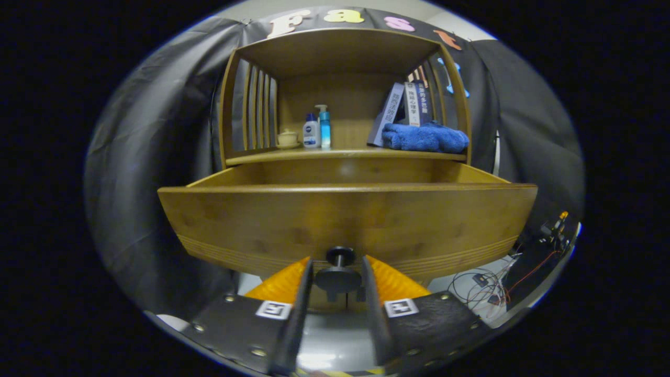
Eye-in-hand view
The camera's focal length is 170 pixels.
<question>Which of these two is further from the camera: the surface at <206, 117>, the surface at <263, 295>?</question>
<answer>the surface at <206, 117></answer>
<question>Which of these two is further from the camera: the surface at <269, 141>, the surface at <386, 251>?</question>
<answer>the surface at <269, 141></answer>
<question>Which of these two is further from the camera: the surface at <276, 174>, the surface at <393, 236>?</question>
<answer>the surface at <276, 174></answer>
